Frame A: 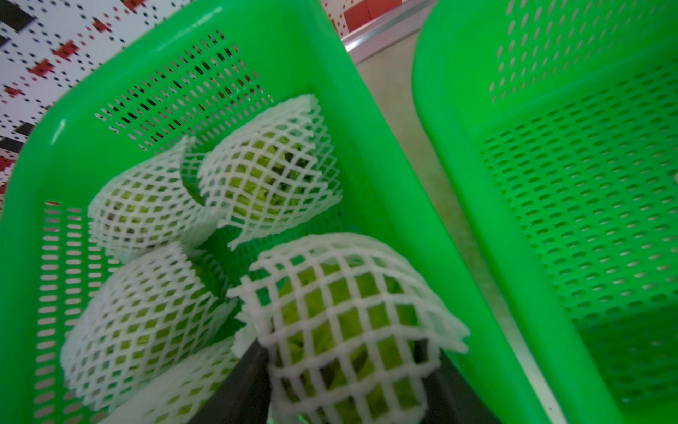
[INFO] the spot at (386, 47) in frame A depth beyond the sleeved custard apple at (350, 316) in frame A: 18 cm
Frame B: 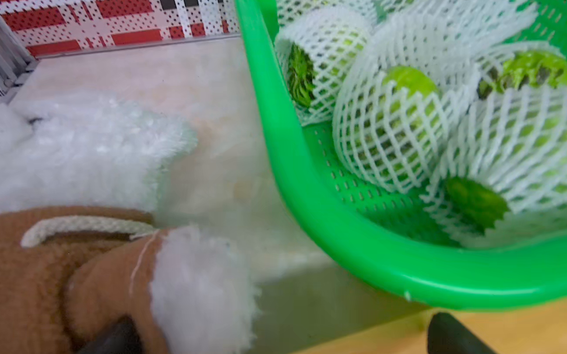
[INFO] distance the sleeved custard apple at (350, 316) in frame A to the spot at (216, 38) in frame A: 21 cm
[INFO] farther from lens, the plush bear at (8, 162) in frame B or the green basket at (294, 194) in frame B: the plush bear
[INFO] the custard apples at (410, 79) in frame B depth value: 16 cm
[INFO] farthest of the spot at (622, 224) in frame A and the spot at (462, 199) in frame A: the spot at (622, 224) in frame A
